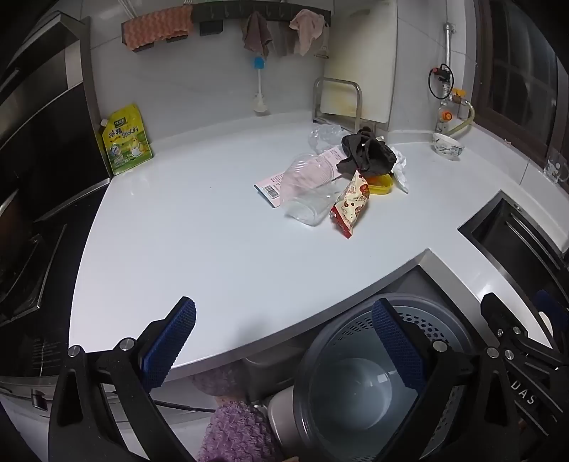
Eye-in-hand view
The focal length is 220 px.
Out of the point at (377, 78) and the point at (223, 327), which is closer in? point at (223, 327)
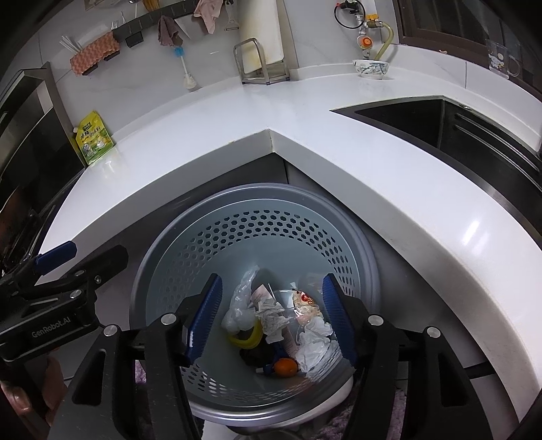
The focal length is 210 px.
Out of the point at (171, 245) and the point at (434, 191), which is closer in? point at (434, 191)
